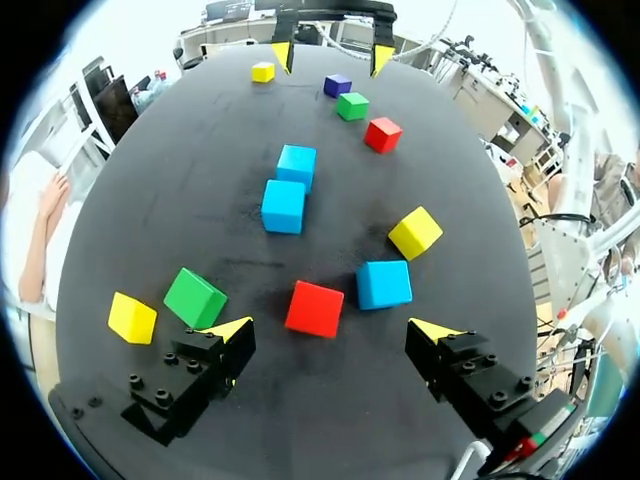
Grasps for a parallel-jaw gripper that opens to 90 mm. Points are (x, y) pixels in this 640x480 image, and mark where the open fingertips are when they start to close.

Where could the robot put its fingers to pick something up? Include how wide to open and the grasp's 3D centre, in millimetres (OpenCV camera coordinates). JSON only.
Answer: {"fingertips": [[388, 209], [433, 268]], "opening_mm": 69, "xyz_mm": [74, -6, 182]}

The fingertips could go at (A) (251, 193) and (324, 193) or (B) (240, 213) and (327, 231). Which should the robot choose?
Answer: B

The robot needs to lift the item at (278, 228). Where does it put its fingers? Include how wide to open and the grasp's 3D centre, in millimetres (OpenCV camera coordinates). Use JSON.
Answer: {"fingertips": [[254, 210], [316, 215]], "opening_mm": 52, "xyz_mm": [-37, -26, 172]}

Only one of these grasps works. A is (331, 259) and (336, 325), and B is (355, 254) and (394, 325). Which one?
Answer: B

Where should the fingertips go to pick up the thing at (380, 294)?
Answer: [[372, 259], [389, 319]]

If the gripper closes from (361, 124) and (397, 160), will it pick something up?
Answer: Yes

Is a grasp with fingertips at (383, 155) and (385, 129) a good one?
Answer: Yes

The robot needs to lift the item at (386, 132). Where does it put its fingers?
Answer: [[361, 129], [401, 149]]

